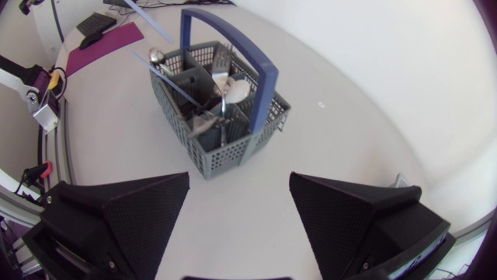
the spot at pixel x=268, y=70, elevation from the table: 21 centimeters
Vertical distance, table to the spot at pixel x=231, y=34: 21 centimeters
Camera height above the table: 30 centimeters
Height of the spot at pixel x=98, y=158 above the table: 0 centimeters
